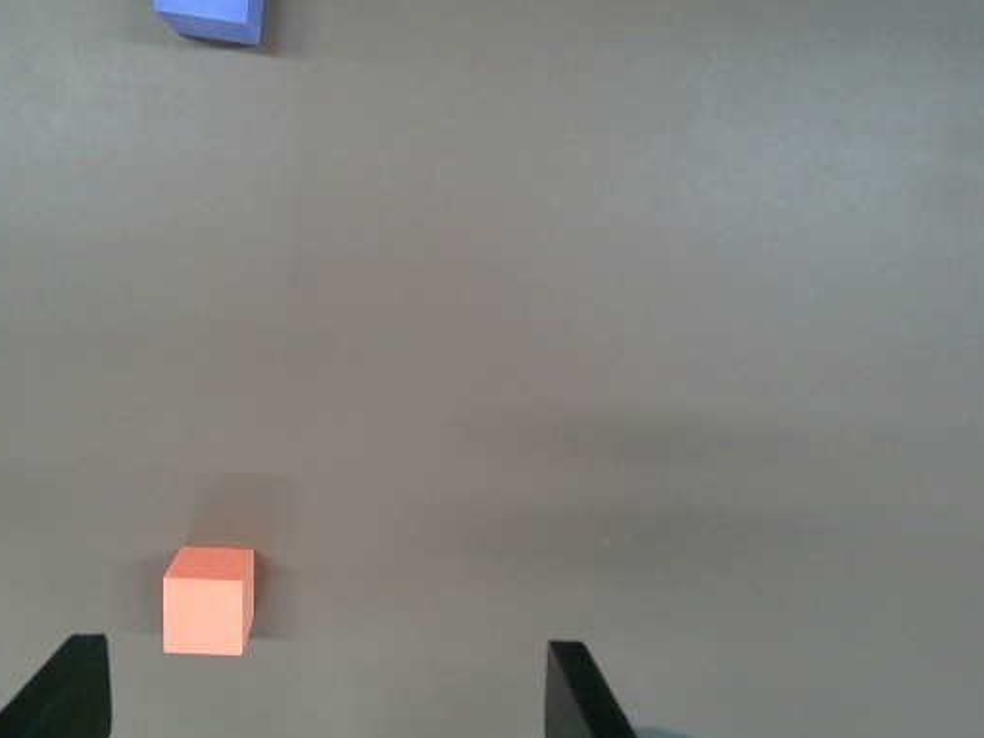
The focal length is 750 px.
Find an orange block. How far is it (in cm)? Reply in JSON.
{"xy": [210, 581], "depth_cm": 56.0}
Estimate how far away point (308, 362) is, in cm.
58.2
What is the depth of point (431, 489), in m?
0.61
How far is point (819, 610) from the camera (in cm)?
63.8
